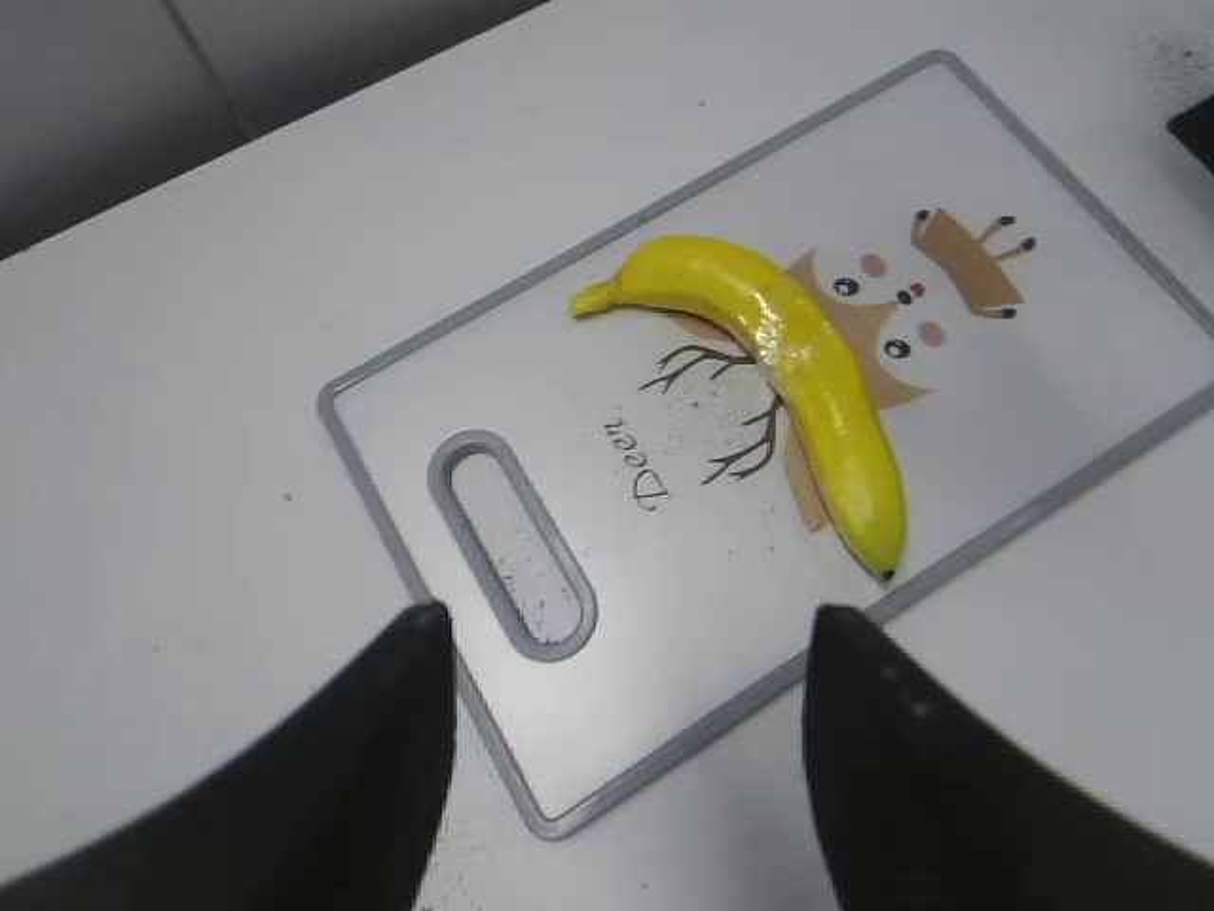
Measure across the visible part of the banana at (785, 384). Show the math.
Physical size ≈ 15.8 cm
Endpoints: (634, 253), (903, 487)
Apparent size = √((903 - 634)² + (487 - 253)²) = 357 px
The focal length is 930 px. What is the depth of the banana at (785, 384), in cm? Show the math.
Distance from the camera = focal length × physical size / apparent size = 930 × 15.8 / 357 = 41.2 cm
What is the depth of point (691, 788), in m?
0.375
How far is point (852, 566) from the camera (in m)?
0.394
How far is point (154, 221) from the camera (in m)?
0.491
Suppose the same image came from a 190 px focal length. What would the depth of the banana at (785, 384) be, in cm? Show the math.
Distance from the camera = focal length × physical size / apparent size = 190 × 15.8 / 357 = 8.4 cm
